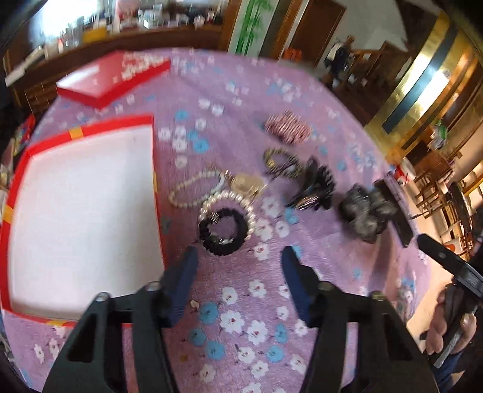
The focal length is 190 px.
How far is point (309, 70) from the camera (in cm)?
303.0
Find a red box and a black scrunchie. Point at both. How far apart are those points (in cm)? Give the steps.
Red box: at (104, 79), depth ≈ 25.0 cm
Black scrunchie: at (217, 246), depth ≈ 18.1 cm
Difference across the image ≈ 40.3 cm
Depth difference = 25.0 - 18.1 = 6.9 cm
Distance = √(difference across the image² + depth difference²) = √(40.3² + 6.9²) = 40.9 cm
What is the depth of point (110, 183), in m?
0.191
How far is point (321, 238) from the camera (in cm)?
23.4
